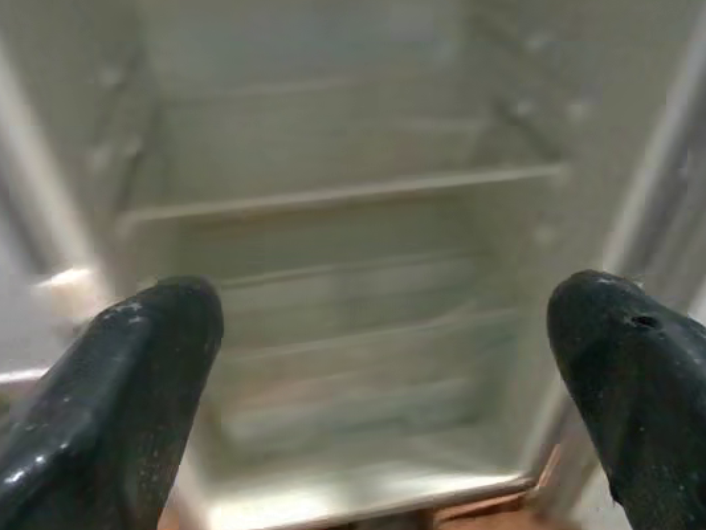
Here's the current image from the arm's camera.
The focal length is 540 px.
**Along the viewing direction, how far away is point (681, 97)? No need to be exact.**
35 cm

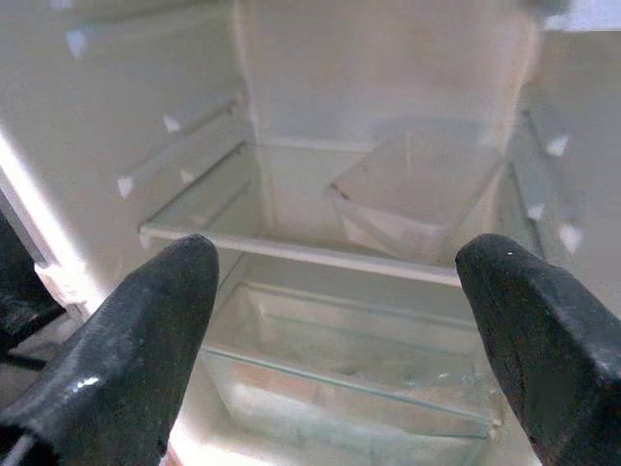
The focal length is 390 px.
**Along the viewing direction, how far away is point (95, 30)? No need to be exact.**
31 cm

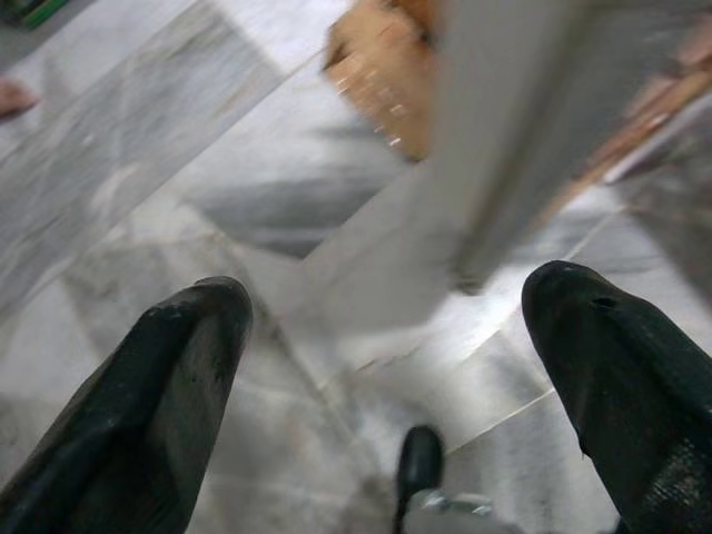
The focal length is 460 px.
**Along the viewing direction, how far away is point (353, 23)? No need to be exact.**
88 cm

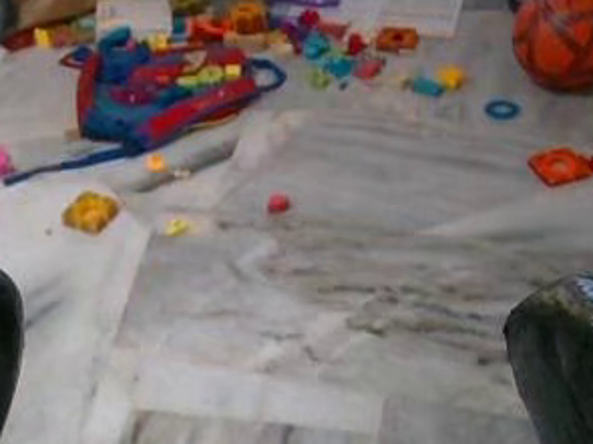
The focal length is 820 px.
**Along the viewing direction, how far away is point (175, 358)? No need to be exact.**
108 cm

